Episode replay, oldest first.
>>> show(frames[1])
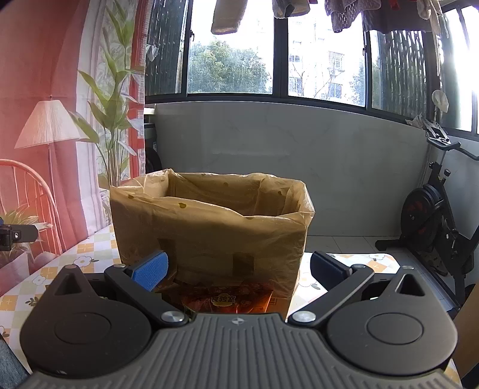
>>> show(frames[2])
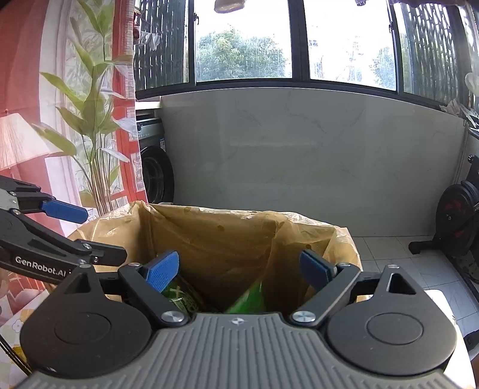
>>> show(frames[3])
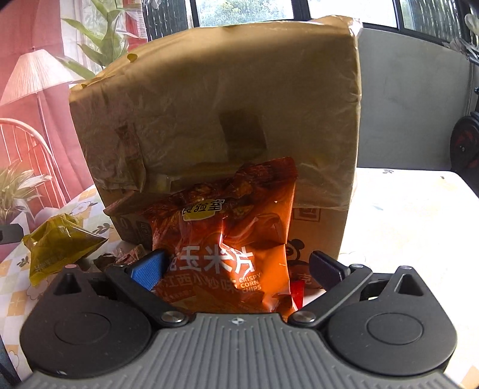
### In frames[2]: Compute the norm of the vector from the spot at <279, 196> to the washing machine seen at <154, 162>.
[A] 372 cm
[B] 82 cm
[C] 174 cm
B

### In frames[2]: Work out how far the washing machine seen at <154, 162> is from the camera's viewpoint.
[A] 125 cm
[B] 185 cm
A

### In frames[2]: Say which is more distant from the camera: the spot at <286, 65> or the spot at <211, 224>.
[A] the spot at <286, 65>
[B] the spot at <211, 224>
A

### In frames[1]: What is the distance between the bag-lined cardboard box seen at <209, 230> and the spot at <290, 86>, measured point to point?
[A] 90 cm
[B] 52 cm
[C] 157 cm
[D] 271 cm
C

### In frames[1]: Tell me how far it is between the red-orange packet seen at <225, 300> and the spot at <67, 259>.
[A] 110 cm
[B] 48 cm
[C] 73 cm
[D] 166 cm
B

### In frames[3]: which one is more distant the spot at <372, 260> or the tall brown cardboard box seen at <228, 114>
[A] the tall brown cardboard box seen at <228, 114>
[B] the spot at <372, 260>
B

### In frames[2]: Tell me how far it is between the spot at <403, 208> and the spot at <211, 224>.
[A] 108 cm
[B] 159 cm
B

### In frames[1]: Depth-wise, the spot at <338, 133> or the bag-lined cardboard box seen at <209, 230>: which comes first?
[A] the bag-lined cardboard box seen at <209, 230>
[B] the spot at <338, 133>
A

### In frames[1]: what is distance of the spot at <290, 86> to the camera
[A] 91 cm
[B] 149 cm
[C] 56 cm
B

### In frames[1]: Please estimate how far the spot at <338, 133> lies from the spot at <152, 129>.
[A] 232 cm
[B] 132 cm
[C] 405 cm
B

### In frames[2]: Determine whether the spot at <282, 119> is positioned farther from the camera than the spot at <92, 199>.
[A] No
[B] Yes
B

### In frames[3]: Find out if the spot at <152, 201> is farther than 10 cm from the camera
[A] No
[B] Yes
B

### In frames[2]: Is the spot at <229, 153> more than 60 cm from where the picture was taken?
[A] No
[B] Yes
B

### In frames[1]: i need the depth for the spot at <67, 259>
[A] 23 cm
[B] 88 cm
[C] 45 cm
C

